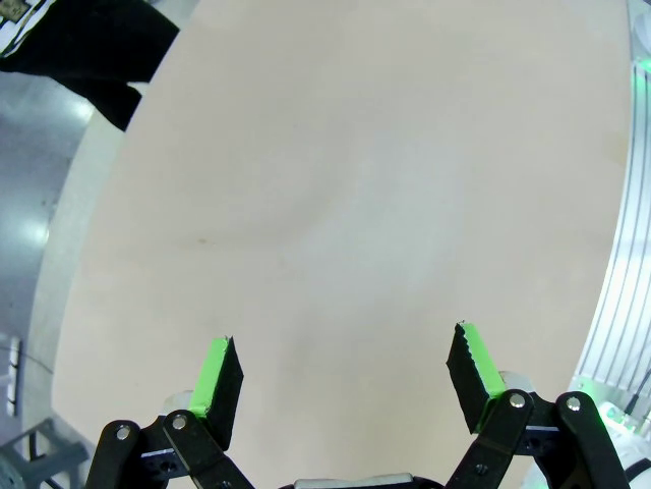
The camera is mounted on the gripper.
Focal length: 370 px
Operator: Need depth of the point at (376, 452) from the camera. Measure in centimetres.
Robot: It's roughly 34.2 cm from the lens.
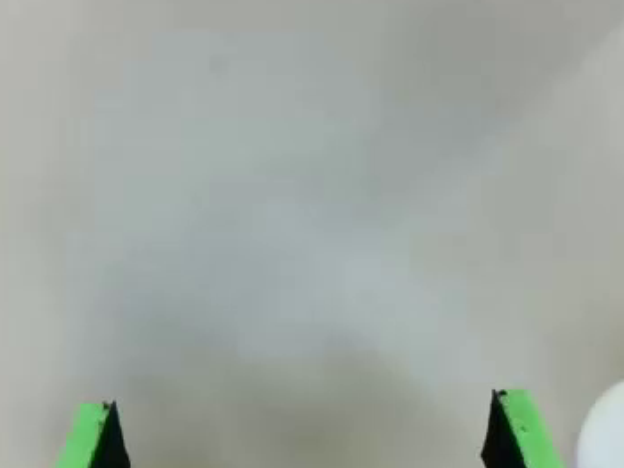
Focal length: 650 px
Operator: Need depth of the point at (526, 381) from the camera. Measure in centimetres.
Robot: It's roughly 26.7 cm from the lens.
